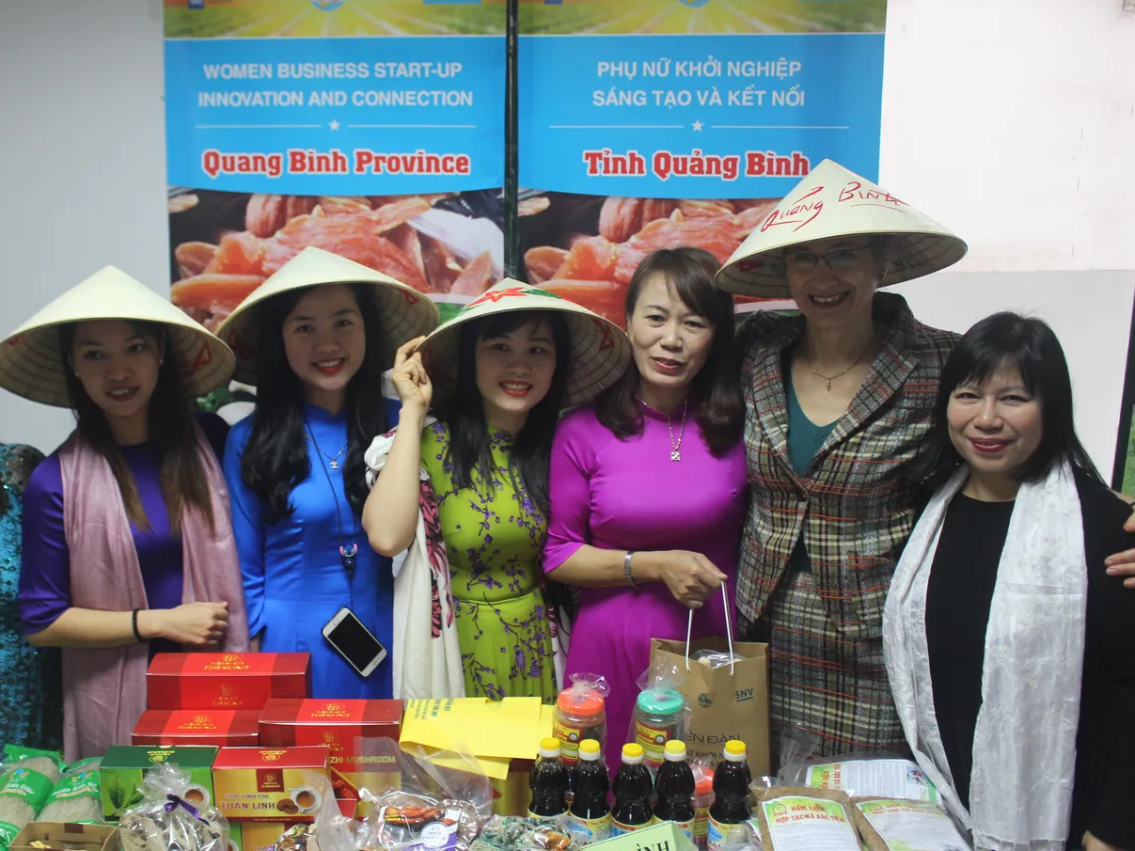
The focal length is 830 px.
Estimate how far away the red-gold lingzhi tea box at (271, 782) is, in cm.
141.5
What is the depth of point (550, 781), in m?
1.40
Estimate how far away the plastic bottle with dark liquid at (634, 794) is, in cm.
136.3
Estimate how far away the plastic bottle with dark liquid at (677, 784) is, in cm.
139.0
